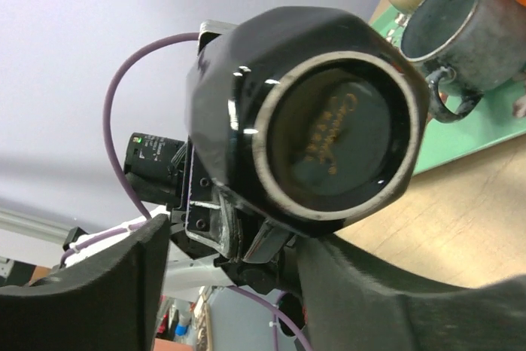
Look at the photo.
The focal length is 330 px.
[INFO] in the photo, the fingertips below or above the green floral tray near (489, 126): below
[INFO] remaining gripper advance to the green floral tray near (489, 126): 6 inches
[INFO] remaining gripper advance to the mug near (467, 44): 7 inches
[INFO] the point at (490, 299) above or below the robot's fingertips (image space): below
